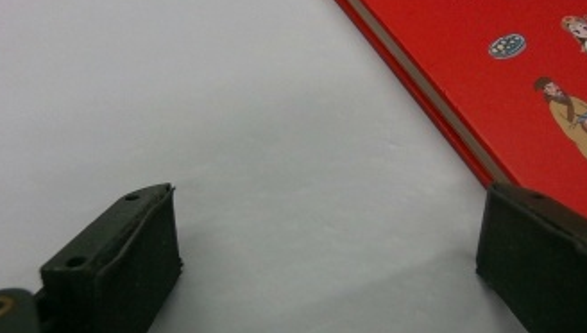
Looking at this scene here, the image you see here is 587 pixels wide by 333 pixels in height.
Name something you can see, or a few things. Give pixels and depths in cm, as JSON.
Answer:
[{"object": "book", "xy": [546, 77], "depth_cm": 11.8}]

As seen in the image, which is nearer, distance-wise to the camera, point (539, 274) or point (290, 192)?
point (539, 274)

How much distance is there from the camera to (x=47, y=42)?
0.144m

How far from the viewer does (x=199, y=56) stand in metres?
0.140

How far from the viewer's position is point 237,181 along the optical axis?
114 millimetres

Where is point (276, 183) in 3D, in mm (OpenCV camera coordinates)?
(-5, 5, 113)

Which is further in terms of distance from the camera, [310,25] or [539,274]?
[310,25]

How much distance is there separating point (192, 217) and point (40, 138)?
0.057 metres

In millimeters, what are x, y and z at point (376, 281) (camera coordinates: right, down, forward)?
(21, 30, 98)

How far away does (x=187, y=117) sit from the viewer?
0.126m

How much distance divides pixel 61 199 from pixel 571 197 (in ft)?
0.452

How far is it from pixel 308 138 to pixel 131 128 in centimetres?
5.6

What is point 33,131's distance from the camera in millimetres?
123

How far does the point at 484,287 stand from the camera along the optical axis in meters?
0.097

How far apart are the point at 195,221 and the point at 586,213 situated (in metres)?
0.101

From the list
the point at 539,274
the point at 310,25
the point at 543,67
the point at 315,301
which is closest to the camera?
the point at 539,274

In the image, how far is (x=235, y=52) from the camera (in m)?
0.141

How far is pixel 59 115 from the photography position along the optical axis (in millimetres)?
127
